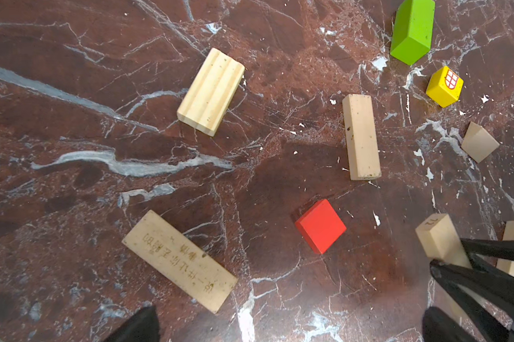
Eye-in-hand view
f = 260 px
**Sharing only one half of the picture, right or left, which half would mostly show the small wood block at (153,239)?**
Left.

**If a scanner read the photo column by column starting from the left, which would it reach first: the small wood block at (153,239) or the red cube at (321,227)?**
The small wood block.

